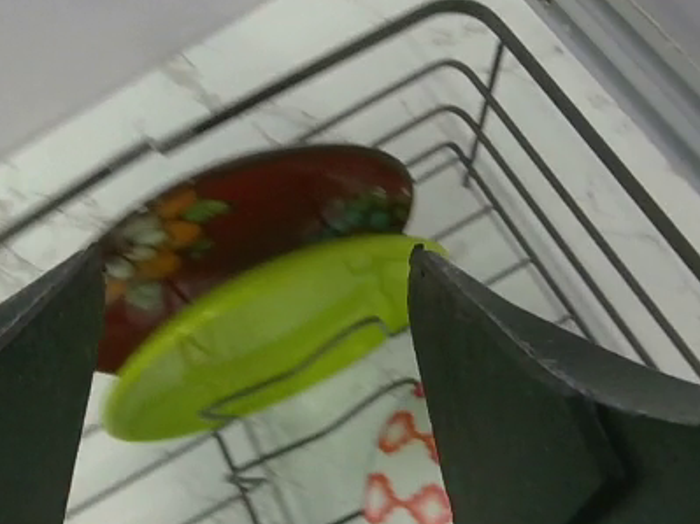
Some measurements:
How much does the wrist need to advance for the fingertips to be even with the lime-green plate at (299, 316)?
40 mm more.
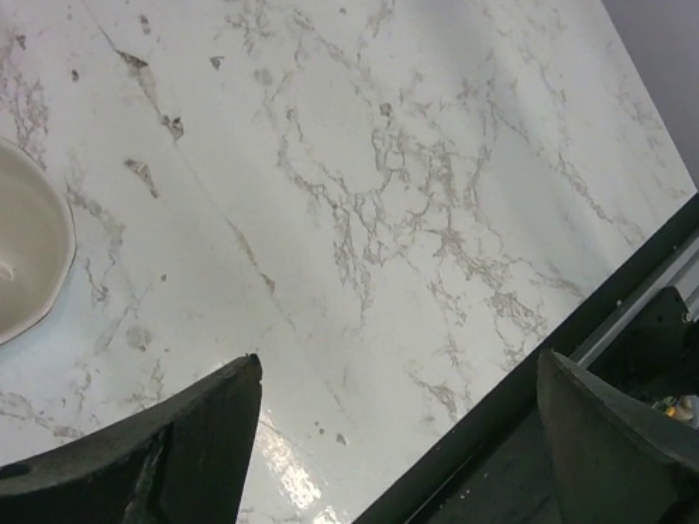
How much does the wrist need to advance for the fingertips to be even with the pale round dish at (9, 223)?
103 mm more.
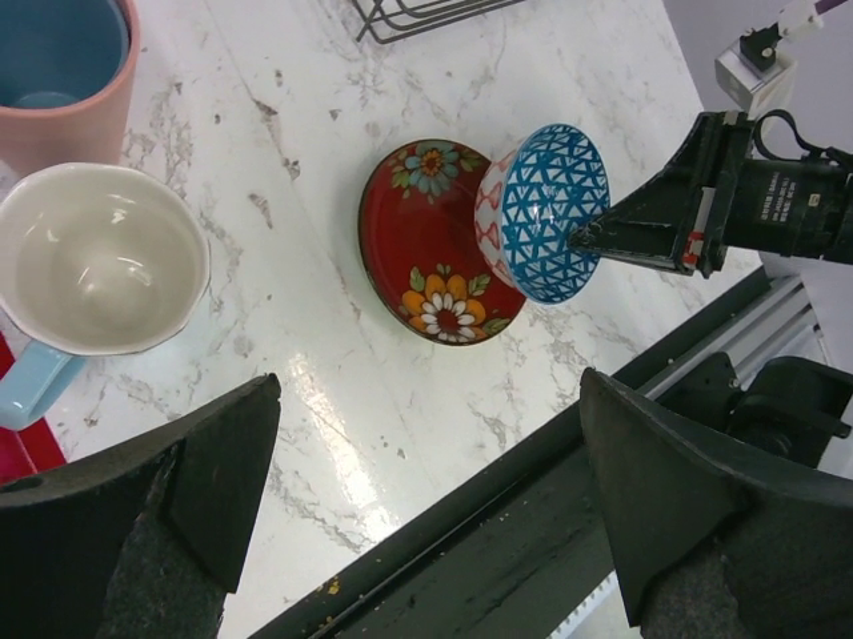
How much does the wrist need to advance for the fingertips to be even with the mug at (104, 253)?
146 mm more.
